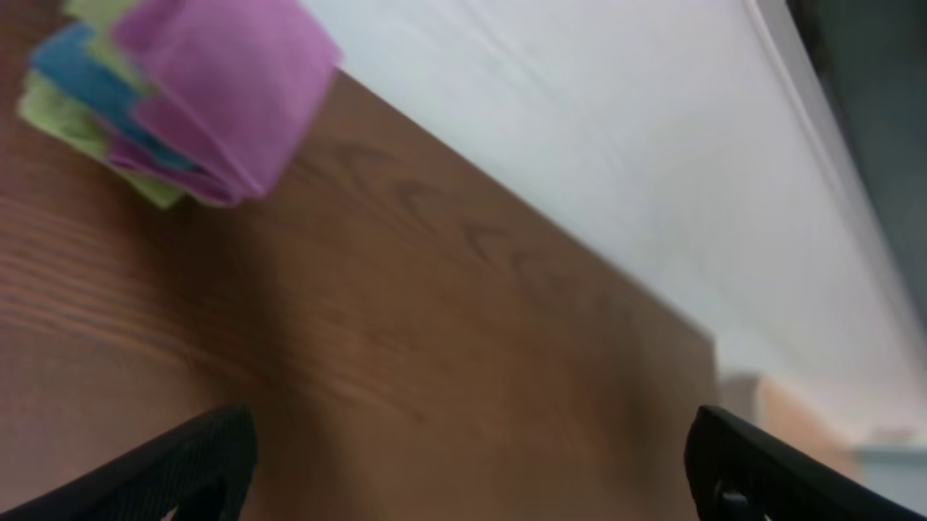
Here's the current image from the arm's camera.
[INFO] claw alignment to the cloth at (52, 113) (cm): 29 to the left and 2 up
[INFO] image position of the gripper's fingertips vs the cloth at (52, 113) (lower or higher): lower
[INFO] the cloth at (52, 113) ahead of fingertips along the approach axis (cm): 27
